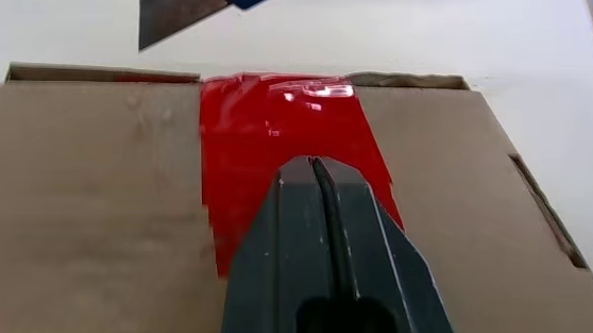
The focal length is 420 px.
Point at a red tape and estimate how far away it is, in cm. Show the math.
Pixel: (284, 139)
Endpoints: (202, 182), (375, 136)
Size in the image = sqrt((375 - 202)**2 + (182 - 136)**2) = 179 px
Actual size ~ 4.8 cm
Distance = focal length * actual size / size in the image = 420 * 4.8 / 179 = 11.3 cm
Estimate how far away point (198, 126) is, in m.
0.12
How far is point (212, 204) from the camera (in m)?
0.10
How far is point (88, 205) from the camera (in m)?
0.10
